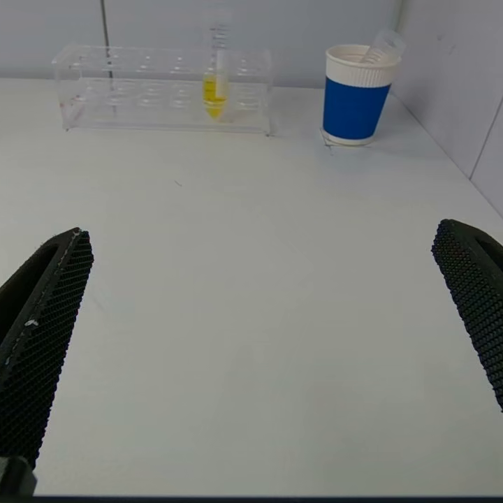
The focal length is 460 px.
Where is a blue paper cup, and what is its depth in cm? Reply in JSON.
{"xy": [359, 81], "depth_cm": 45.7}
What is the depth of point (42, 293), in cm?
9.8
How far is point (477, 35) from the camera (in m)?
0.446
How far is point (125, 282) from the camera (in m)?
0.319
